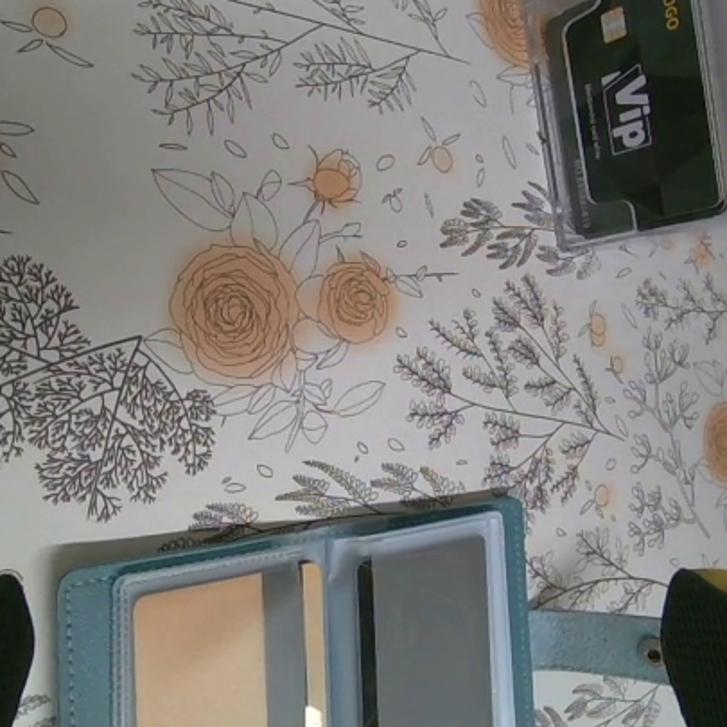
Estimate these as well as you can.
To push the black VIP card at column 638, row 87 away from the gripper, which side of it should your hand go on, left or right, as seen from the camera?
left
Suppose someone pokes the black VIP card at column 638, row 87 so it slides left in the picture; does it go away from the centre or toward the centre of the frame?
toward the centre
